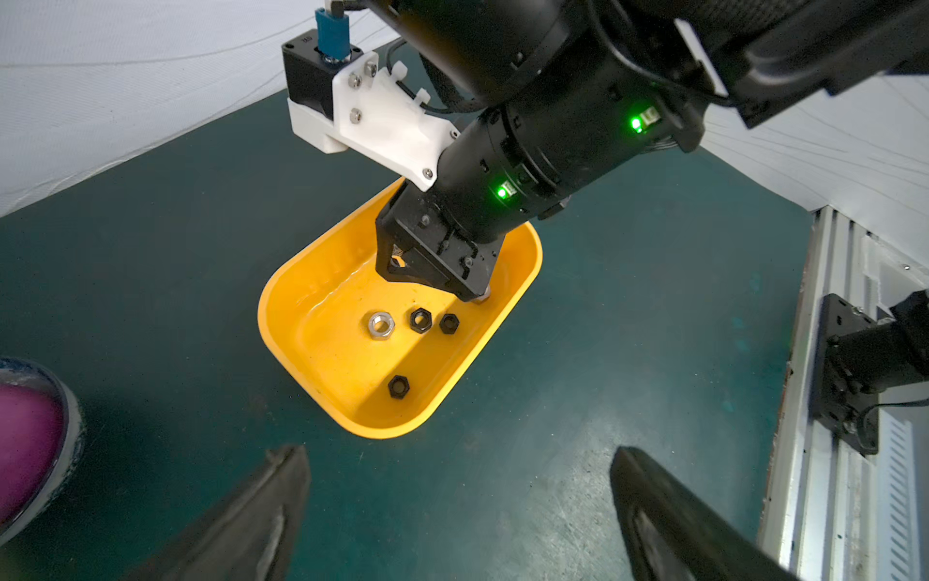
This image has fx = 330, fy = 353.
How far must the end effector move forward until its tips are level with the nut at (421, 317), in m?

~0.217 m.

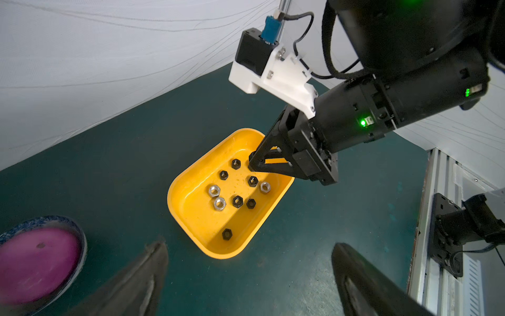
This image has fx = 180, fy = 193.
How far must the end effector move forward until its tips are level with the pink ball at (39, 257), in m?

~0.077 m.

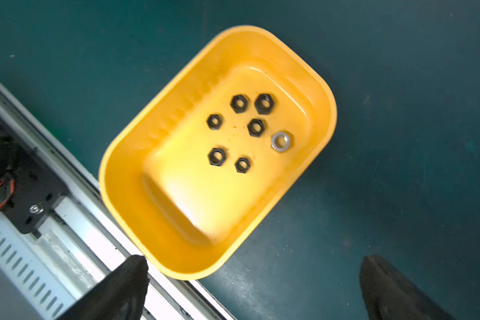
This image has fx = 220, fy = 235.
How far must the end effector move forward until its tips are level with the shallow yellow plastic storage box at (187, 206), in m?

~0.161 m.

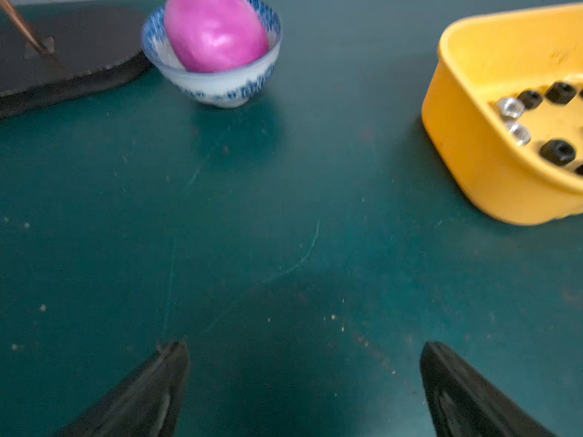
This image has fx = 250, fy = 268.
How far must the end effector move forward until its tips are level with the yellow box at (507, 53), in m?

~0.214 m.

